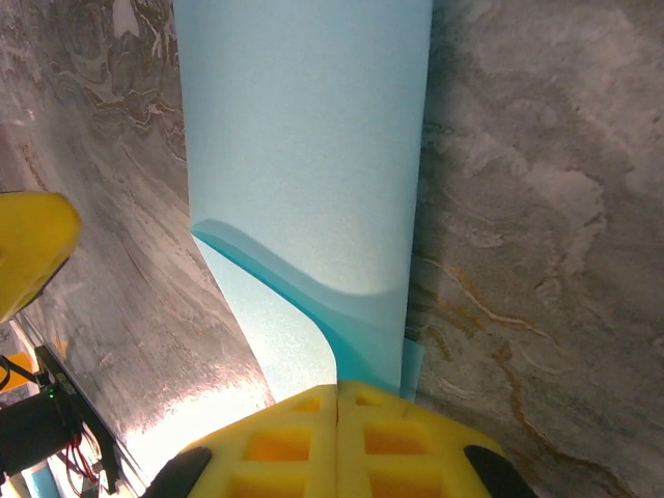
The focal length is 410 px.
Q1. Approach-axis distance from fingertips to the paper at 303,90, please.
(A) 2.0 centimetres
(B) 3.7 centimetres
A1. (B) 3.7 centimetres

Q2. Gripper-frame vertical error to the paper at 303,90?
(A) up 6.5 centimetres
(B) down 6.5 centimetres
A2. (A) up 6.5 centimetres

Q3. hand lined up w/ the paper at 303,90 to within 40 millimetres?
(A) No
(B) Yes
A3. (A) No

